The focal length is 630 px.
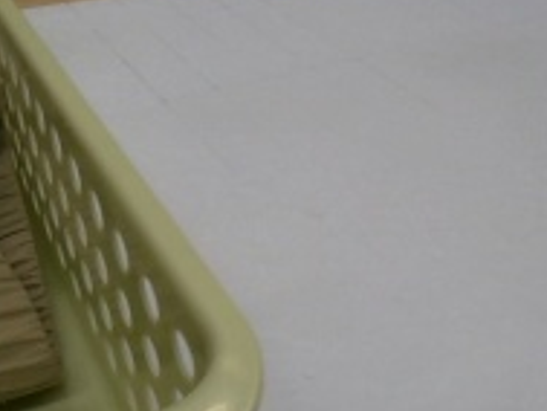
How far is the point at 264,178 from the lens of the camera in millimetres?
273

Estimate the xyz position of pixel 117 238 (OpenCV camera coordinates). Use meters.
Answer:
(-0.031, 0.007, 0.125)

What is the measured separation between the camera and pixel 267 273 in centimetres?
22.5

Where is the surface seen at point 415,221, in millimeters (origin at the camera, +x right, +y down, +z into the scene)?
(57, 7, 255)

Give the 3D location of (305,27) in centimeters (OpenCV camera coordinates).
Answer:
(2.0, -11.3, 41.3)

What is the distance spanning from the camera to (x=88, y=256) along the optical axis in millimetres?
153

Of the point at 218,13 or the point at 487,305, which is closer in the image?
the point at 487,305

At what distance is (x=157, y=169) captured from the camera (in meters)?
0.27

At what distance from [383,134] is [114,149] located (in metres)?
0.20

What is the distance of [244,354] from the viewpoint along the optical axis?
87 millimetres

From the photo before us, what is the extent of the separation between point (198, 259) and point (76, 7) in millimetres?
360

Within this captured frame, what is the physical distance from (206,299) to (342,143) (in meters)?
0.21

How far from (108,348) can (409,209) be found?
14.6 cm

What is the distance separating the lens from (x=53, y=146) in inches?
6.20

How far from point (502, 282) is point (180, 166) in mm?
140

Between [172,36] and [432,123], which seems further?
[172,36]

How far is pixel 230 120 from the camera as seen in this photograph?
31.2 centimetres

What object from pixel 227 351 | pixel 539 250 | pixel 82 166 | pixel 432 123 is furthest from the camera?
pixel 432 123

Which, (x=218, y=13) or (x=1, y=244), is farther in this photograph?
(x=218, y=13)

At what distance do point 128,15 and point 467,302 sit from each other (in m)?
0.29

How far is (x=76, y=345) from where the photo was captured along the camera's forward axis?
187mm

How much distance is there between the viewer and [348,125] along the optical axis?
0.31 metres

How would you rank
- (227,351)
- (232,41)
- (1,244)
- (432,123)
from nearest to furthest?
1. (227,351)
2. (1,244)
3. (432,123)
4. (232,41)
